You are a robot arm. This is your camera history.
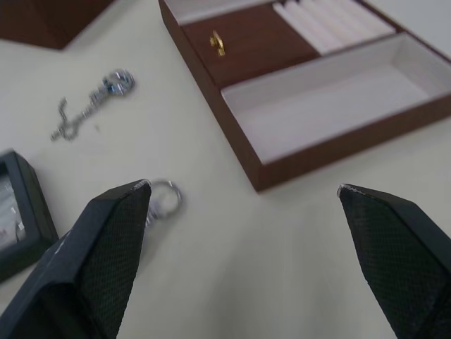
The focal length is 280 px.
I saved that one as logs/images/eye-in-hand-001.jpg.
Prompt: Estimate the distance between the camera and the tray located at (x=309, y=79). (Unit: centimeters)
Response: Approximately 19.2 cm.

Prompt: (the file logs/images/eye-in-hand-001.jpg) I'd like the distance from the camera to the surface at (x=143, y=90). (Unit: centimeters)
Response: Approximately 21.4 cm.

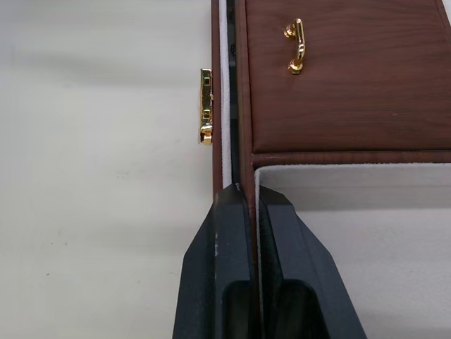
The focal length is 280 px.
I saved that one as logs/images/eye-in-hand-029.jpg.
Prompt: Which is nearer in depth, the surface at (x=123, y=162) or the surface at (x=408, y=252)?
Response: The surface at (x=408, y=252).

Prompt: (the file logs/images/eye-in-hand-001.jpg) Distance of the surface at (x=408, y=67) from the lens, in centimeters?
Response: Approximately 19.8 cm.

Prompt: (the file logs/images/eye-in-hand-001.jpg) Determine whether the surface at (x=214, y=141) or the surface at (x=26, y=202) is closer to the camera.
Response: The surface at (x=26, y=202).

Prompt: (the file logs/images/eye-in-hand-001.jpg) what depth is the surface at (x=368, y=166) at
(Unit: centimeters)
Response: Approximately 16.8 cm.

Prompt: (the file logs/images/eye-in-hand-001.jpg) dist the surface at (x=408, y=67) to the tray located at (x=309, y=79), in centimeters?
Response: Approximately 7.7 cm.

